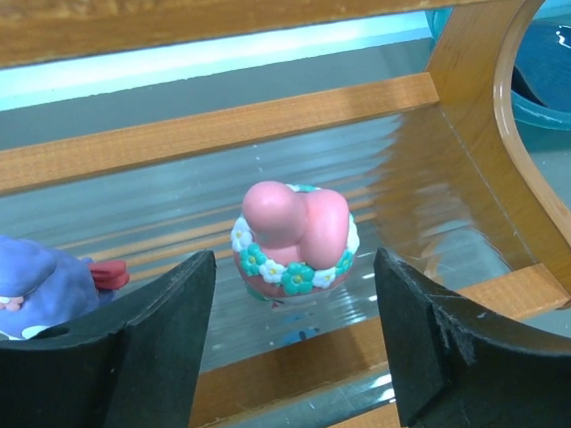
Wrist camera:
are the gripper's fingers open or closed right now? open, with a gap between them
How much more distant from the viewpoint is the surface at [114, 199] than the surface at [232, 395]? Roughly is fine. 0.10 m.
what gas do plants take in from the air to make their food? carbon dioxide
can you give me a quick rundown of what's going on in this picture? a black two-fingered gripper is reaching toward a wooden-framed shelf with a shiny, see-through surface. a pink rounded toy with a ring of white and teal flowers sits in the middle, and part of a blue-purple toy shows on the left. there's also a bit of a teal container in the top right corner.
